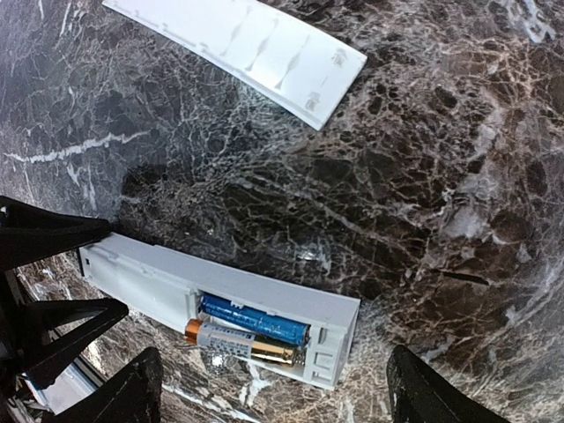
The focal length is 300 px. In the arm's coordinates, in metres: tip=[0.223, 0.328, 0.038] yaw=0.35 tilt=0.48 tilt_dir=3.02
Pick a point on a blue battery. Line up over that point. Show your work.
Blue battery: at (288, 330)
Going straight down, the gripper lands at: (280, 357)
Offset right in the image ≈ 0.002 m
Offset up in the image ≈ 0.011 m
Image right, in the arm's axes = (cos(yaw), sin(yaw)) = (cos(0.35), sin(0.35)) = (0.939, 0.343)
Image up, in the arm's axes = (-sin(yaw), cos(yaw)) = (-0.343, 0.939)
Move = offset right × image right + offset up × image up = 0.002 × (0.939, 0.343) + 0.011 × (-0.343, 0.939) = (-0.002, 0.011) m
Target = tip + move = (0.223, 0.328) + (-0.002, 0.011) = (0.221, 0.339) m
Length of the move = √((-0.002)² + 0.011²) = 0.011 m
Already lined up (within 0.02 m)? 0.011 < 0.02, so yes
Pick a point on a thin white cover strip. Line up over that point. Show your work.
Thin white cover strip: at (302, 68)
Going straight down, the gripper lands at: (280, 357)
Offset right in the image ≈ 0.001 m
Offset up in the image ≈ 0.098 m
Image right, in the arm's axes = (cos(yaw), sin(yaw)) = (cos(0.35), sin(0.35)) = (0.939, 0.343)
Image up, in the arm's axes = (-sin(yaw), cos(yaw)) = (-0.343, 0.939)
Move = offset right × image right + offset up × image up = 0.001 × (0.939, 0.343) + 0.098 × (-0.343, 0.939) = (-0.033, 0.092) m
Target = tip + move = (0.223, 0.328) + (-0.033, 0.092) = (0.190, 0.420) m
Length of the move = √((-0.033)² + 0.092²) = 0.098 m
Already lined up (within 0.02 m)? 0.098 ≥ 0.02, so no
